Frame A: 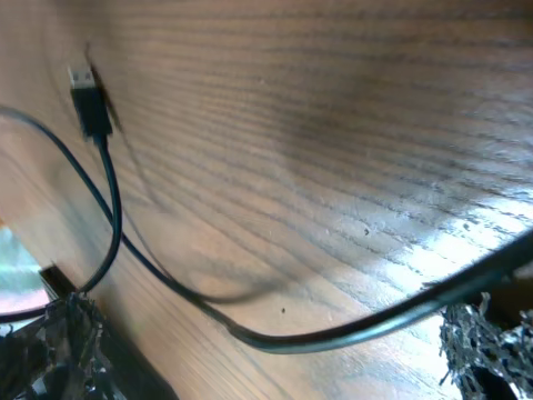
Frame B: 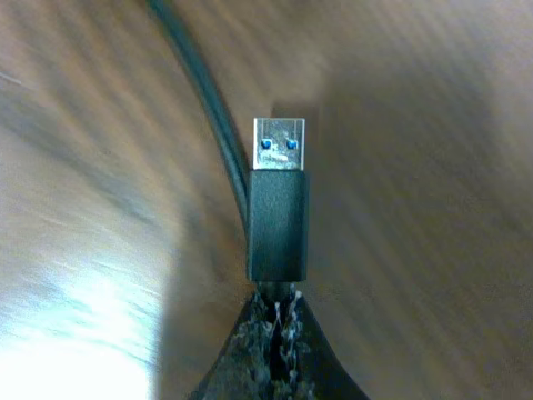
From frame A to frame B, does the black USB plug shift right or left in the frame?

right

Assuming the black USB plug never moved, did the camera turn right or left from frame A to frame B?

left

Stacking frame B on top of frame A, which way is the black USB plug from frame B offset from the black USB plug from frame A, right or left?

right

